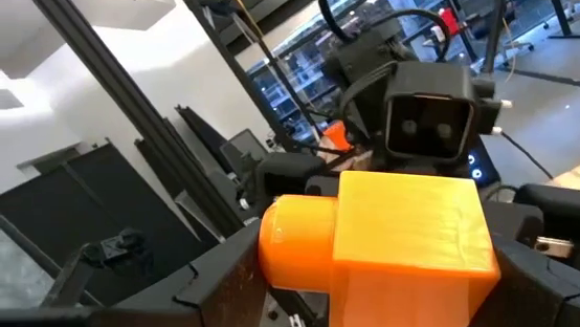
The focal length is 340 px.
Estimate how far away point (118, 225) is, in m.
2.751
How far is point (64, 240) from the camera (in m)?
2.349
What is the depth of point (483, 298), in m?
0.082
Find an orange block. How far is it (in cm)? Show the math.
Pixel: (387, 247)
Opposite edges: (264, 270), (497, 270)
Apparent size = 497 - 264 = 233 px
True size ≈ 5.6 cm
Depth = focal length × true size / apparent size = 340 × 5.6 / 233 = 8.2 cm
